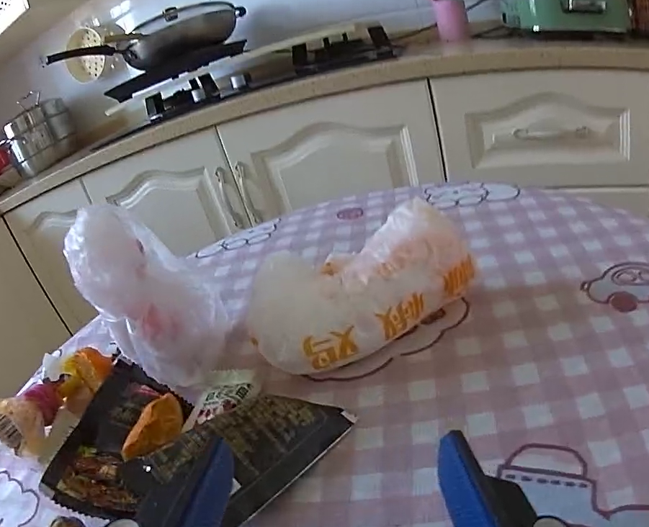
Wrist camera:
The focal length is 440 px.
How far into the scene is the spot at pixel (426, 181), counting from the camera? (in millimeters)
Maybe 791 mm.
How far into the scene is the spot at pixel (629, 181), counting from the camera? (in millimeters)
Maybe 672 mm.
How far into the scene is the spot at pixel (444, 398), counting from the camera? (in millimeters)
Maybe 185 mm.
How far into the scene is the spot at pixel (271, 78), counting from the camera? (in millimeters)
Maybe 927 mm.
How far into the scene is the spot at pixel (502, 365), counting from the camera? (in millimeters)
Maybe 191 mm.
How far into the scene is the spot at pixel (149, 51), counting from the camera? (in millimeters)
Maybe 961 mm.
